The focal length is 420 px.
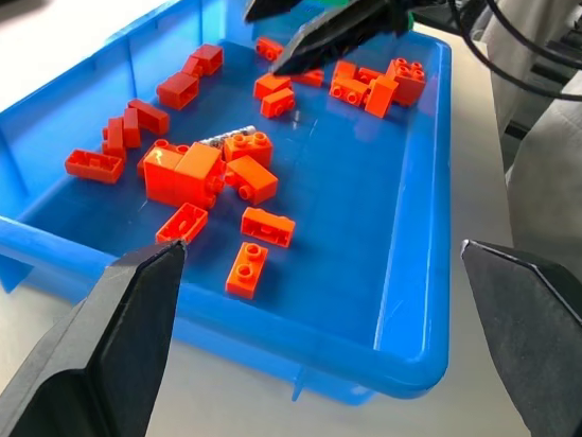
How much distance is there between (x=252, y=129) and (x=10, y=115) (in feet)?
0.494

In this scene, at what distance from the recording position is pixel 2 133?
0.678ft

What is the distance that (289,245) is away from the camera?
9.89 inches

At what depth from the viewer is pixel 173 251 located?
9.5 cm

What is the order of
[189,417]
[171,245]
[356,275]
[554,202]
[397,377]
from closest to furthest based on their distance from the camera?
[171,245] → [397,377] → [189,417] → [356,275] → [554,202]

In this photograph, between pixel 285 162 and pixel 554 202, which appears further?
pixel 554 202

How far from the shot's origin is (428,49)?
0.402 m

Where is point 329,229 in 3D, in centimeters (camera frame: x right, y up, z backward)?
(2.4, -0.7, -26.7)

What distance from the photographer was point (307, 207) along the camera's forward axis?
0.915 ft

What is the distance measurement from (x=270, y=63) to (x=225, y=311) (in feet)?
1.084

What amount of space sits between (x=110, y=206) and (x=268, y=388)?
0.141m

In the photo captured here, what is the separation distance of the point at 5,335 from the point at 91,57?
16.7 centimetres

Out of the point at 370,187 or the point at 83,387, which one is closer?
the point at 83,387

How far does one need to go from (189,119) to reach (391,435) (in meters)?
0.257

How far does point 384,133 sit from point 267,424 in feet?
0.864

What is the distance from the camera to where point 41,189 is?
0.240 metres

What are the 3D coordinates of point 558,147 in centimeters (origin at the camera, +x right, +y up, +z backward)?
(32.9, 8.7, -51.6)

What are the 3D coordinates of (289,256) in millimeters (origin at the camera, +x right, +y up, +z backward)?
(-1, -22, -246)

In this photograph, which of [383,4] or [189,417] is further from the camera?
[383,4]

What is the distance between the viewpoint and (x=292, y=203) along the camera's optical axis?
0.917 feet

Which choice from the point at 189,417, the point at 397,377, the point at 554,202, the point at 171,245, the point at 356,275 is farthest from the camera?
the point at 554,202

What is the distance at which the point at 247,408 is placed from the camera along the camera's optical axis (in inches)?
7.25

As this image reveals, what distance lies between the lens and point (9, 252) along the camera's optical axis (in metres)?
0.160
